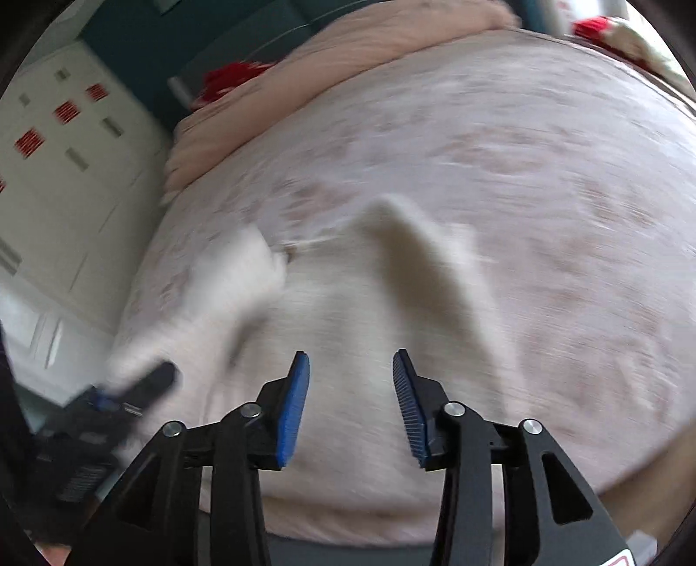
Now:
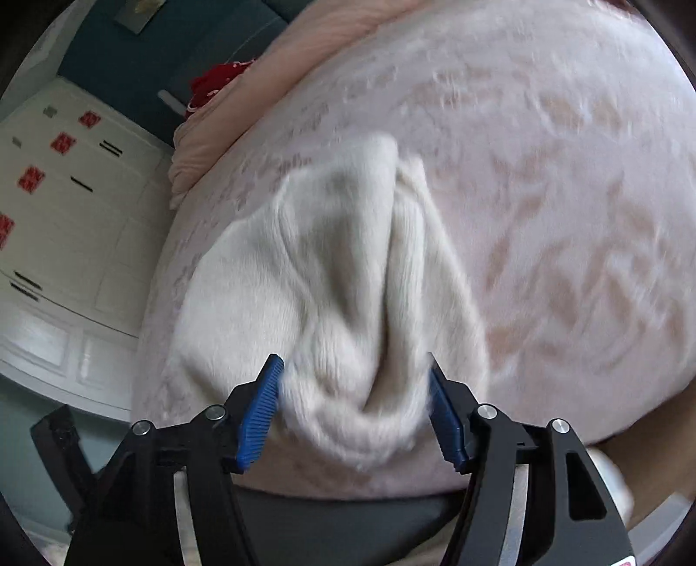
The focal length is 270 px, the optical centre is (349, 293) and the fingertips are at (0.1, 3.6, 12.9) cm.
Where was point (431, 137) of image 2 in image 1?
[471, 200]
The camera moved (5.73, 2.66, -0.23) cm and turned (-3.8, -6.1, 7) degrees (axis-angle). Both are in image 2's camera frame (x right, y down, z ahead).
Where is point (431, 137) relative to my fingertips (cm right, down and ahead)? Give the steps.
Match in image 1: (471, 200)
Lens distortion: large, but it mostly cancels out here
Corrected for the turn = (471, 200) rotated by (3.8, 6.1, -7) degrees = (497, 156)
Disparity in x = 497 - 431 = 66 px
Pixels from centre = 497 - 349 = 148 px
Depth = (focal length × move right - pixels from centre × move ahead) / disparity = (270 × 5.73 - 148 × (-0.23)) / 66 = (1547.1 - (-34.04)) / 66 = 1581.14 / 66 = 24.0 cm
Right of the camera ≈ 8.6 cm
Down from the camera ≈ -16.4 cm
From the fingertips = (right, down, depth) - fingertips = (8.6, -16.4, 24.0) - (0.1, 3.6, 12.9) = (8.5, -20.0, 11.1) cm
Between the fingers? no
